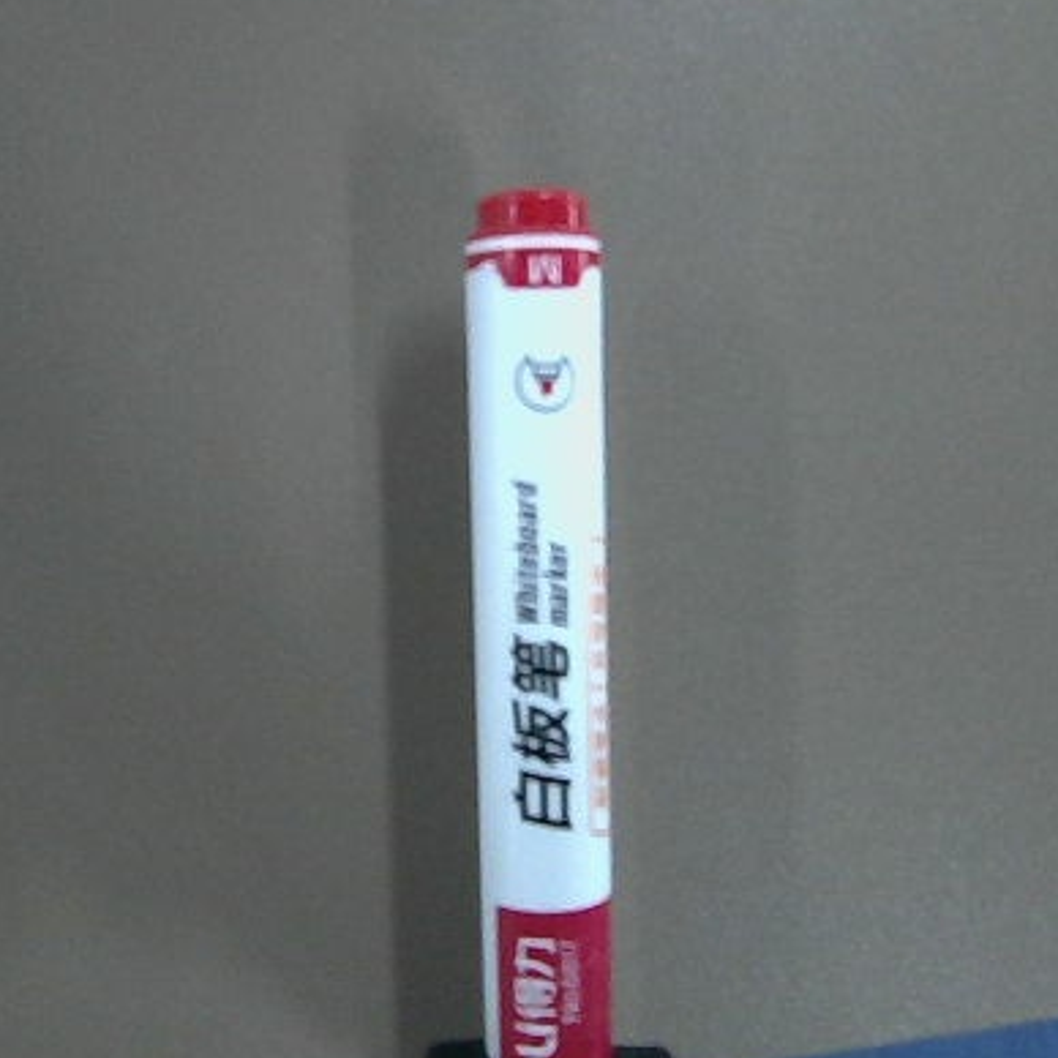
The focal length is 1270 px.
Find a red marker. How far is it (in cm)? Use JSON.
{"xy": [533, 279], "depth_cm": 13.5}
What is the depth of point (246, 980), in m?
0.168
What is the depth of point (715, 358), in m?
0.173
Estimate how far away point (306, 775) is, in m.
0.169
